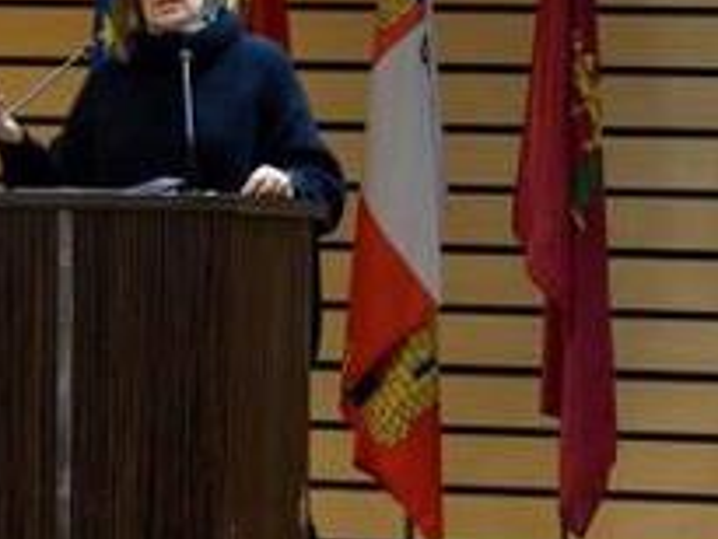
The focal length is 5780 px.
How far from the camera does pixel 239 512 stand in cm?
885

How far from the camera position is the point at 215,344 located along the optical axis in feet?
28.9

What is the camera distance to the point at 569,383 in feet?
44.7

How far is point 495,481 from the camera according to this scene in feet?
48.7

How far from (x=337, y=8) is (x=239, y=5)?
1458mm

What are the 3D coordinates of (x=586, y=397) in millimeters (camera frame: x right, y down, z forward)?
(539, 303, 13672)

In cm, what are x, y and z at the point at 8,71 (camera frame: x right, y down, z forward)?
(-92, -52, 1518)

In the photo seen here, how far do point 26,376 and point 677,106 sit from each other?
19.5 feet

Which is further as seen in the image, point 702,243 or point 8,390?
point 702,243

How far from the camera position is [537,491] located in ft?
48.6

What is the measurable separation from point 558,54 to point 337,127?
1387mm

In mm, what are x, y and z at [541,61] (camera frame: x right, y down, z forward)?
(428, -490, 13589)

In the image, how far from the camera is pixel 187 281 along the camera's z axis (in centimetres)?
879

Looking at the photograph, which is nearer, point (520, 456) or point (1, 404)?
point (1, 404)

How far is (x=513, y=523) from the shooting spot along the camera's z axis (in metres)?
14.8

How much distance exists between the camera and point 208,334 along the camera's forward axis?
28.9 feet

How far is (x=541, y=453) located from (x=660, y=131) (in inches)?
35.0

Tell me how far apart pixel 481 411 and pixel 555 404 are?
1.02 m

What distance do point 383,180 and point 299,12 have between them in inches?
66.2

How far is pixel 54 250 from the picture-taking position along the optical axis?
28.9 ft

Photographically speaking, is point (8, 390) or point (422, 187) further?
point (422, 187)
